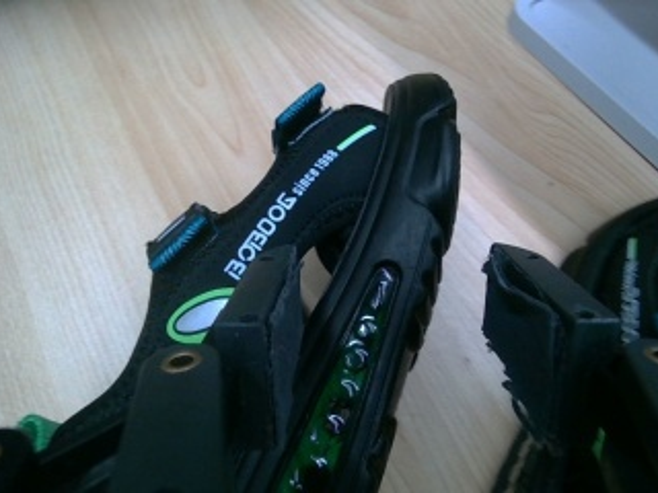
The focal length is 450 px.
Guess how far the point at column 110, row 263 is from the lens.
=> 19.3 centimetres
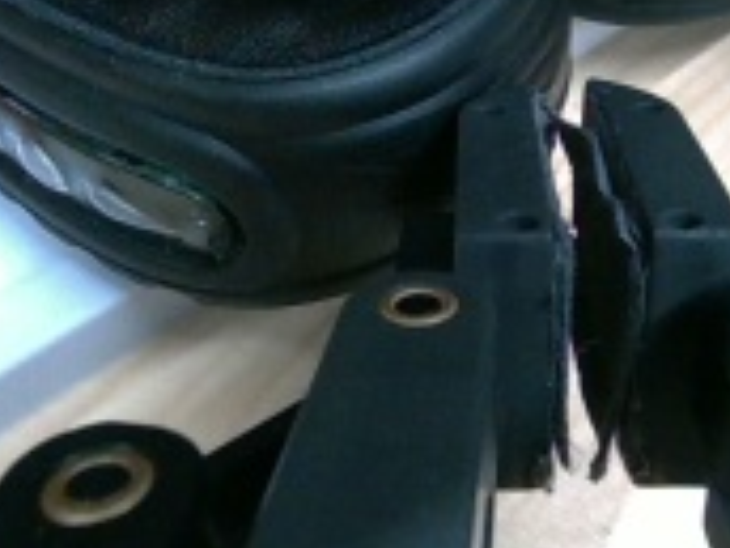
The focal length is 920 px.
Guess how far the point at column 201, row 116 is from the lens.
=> 9.3 centimetres
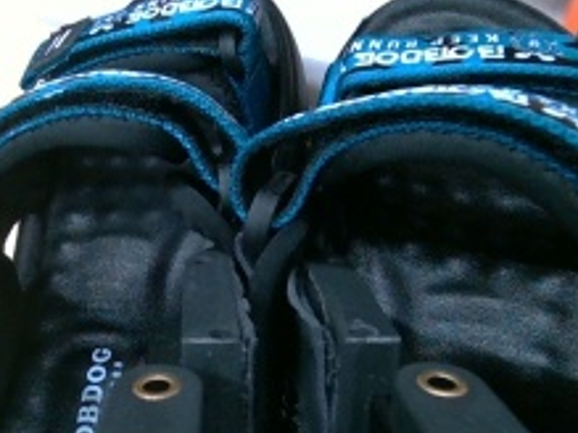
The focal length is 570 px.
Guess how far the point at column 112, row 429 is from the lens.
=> 5.9 centimetres
